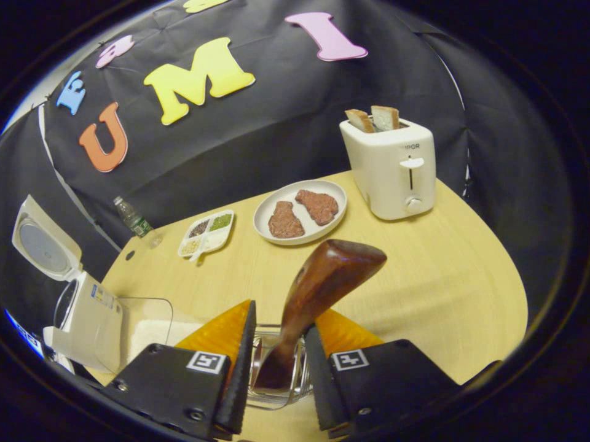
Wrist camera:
* **the white toaster seen at (392,169) z-depth:** 241 mm.
* **spatial distance the small divided tray seen at (204,233) to the plate seen at (263,221):** 173 mm.
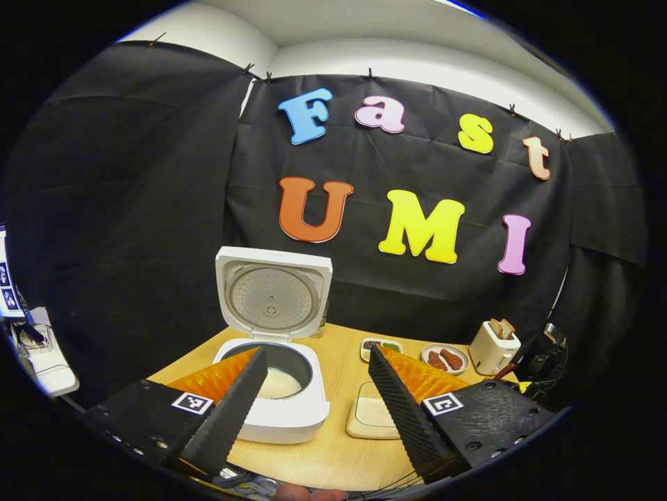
* **the spot at pixel (452,129) z-depth:** 729 mm.
* **spatial distance the rice cooker seen at (276,390) to the spot at pixel (221,316):** 685 mm.
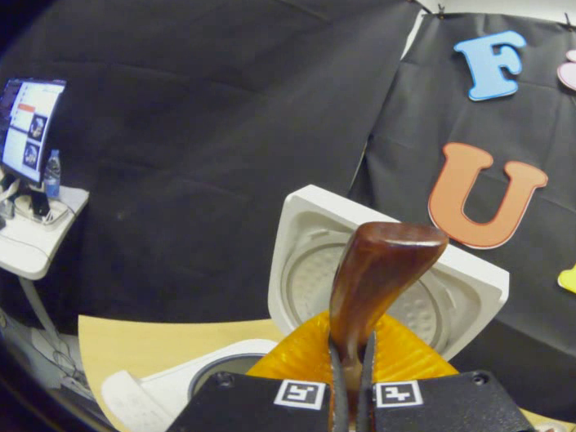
* **the spot at pixel (400,101) z-depth:** 818 mm.
* **spatial distance the spot at pixel (448,207) to the wooden spoon seen at (374,275):** 693 mm.
